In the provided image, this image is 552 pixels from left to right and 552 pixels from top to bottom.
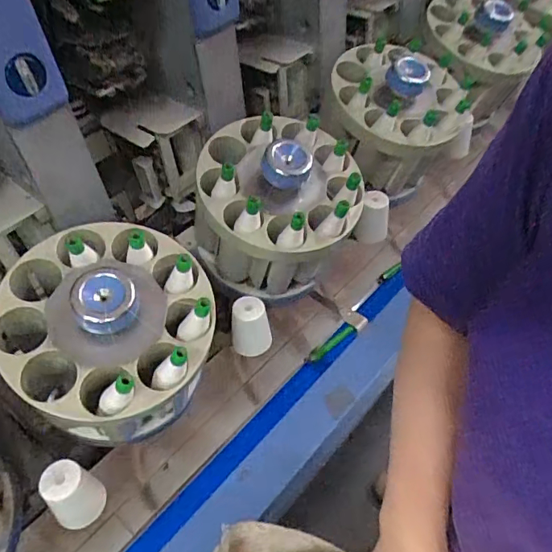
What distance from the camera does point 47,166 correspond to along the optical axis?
0.69m

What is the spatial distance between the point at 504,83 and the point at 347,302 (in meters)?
0.72

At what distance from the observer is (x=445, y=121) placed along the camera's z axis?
873 millimetres

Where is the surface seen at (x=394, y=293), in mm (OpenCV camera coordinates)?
(301, 44, 1237)

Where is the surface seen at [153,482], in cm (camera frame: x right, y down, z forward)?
(-26.2, 44.0, 104.1)

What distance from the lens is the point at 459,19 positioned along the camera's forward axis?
1028 millimetres

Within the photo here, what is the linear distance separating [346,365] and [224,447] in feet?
1.10

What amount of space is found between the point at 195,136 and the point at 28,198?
0.922 feet

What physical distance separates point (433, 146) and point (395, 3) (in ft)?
1.81

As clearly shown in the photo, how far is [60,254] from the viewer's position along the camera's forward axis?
23.75 inches

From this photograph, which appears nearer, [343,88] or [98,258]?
[98,258]

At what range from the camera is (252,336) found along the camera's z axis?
730mm

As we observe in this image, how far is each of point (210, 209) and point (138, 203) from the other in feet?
0.99

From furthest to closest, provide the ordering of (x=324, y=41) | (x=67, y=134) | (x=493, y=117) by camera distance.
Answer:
(x=493, y=117) > (x=324, y=41) > (x=67, y=134)

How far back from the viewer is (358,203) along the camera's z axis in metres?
0.73

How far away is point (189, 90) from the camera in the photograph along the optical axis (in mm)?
833

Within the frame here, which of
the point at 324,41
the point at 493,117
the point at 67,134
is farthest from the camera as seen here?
the point at 493,117

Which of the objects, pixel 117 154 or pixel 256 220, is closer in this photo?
pixel 256 220

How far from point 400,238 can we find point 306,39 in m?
0.78

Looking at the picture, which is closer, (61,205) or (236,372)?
(61,205)

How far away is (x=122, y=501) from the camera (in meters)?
1.00

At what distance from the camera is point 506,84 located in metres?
1.03

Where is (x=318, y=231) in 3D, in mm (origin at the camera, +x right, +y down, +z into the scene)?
(60, -63, 695)
